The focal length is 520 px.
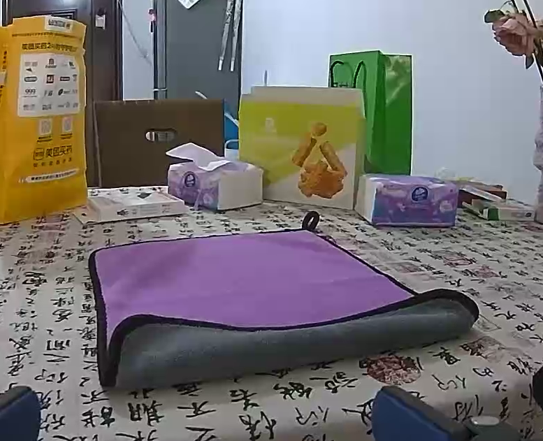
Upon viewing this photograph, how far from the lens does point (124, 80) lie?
4853 mm

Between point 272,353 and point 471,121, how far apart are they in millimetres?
1067

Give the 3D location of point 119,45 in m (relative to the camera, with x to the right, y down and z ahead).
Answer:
(-1.434, -1.737, 4.754)

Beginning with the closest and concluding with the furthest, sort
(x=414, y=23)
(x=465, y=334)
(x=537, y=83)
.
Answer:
1. (x=465, y=334)
2. (x=537, y=83)
3. (x=414, y=23)

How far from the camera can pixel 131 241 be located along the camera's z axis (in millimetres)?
630

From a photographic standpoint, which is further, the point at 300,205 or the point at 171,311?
the point at 300,205

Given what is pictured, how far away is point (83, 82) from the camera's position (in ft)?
2.56

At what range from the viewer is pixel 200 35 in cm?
330.7

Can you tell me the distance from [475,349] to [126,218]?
52.0 centimetres

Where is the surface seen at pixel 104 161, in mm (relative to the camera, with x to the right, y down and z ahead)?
(-492, -182, 1493)

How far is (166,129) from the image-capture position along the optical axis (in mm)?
1523

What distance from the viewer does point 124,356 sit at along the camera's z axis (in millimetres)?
307

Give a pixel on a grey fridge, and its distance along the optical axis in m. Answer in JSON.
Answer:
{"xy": [197, 38], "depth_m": 3.311}

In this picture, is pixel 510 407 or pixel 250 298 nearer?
pixel 510 407

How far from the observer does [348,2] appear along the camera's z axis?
1822 mm

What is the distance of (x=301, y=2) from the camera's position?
7.519 ft

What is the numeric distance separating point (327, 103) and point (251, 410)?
0.63 metres

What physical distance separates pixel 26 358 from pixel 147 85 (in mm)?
4852
